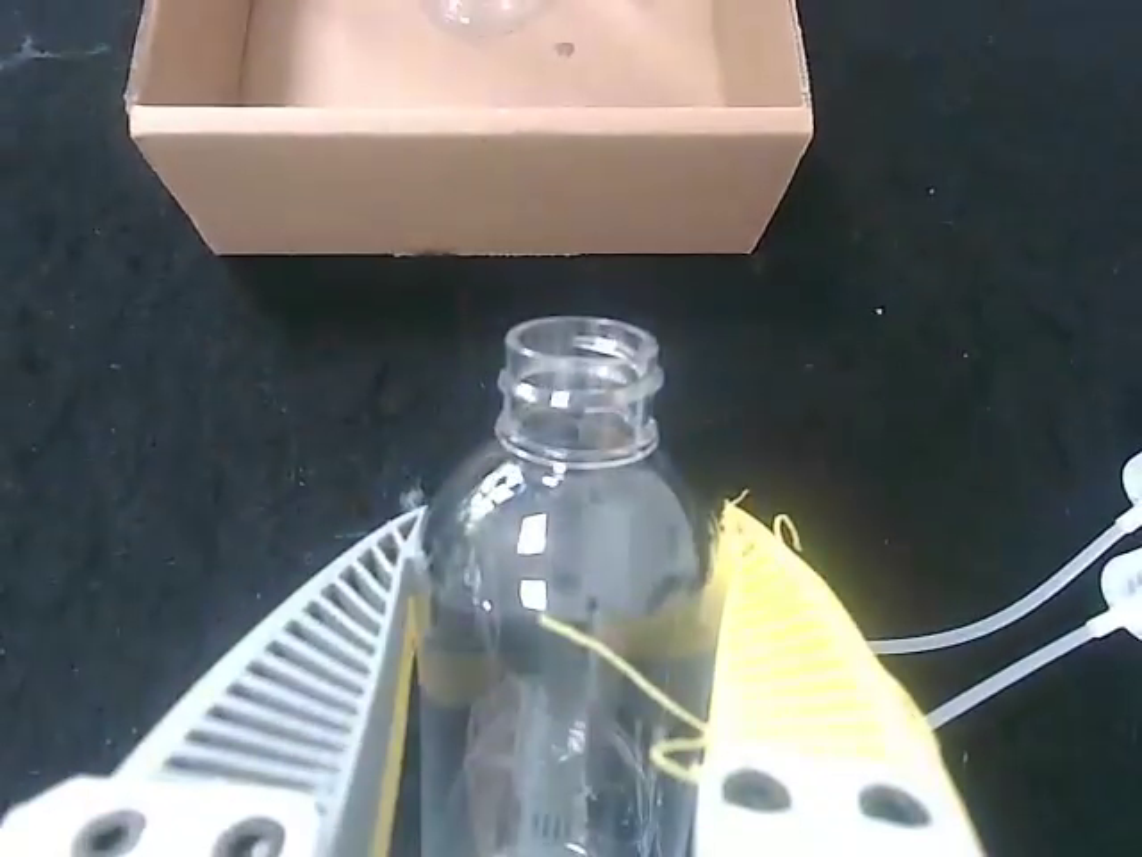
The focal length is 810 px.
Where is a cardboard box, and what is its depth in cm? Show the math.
Pixel: (468, 175)
Edges: (129, 127), (812, 127)
Span in pixels = 812 - 129 = 683 px
Real span: about 15.8 cm
Distance = focal length * real span / span in pixels = 810 * 15.8 / 683 = 18.7 cm
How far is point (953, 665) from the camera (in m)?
0.202
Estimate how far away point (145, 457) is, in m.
0.218
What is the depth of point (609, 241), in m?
0.235
